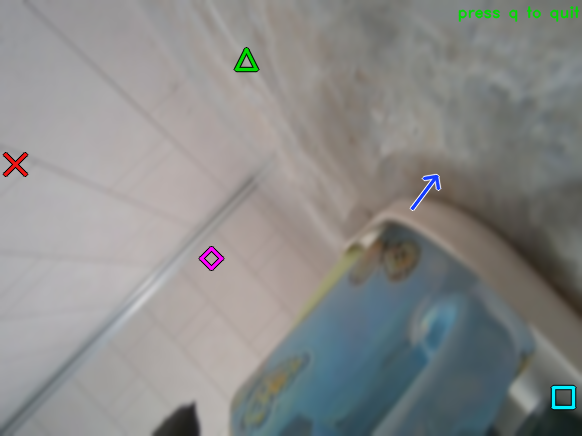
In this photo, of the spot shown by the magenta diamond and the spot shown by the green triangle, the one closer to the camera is the spot shown by the green triangle.
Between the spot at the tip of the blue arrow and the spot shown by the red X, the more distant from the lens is the spot shown by the red X.
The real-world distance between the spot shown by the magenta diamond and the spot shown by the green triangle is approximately 74.2cm.
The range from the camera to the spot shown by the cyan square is 12.6cm.
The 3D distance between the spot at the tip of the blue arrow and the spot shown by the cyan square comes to 12.3cm.
